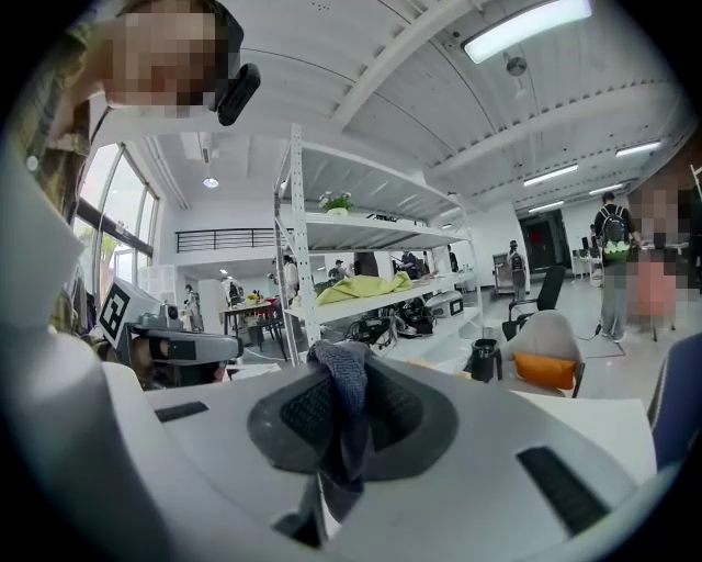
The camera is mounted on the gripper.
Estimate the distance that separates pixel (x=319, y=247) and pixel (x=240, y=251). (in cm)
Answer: 587 centimetres
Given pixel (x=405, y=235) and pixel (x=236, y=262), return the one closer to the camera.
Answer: pixel (x=405, y=235)
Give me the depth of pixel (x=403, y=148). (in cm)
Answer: 203 centimetres
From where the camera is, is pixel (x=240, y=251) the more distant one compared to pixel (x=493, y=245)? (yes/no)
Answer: yes
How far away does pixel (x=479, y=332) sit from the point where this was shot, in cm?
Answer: 169 centimetres
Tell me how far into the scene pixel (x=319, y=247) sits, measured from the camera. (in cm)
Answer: 132 centimetres
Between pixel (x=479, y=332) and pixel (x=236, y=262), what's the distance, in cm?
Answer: 727 centimetres
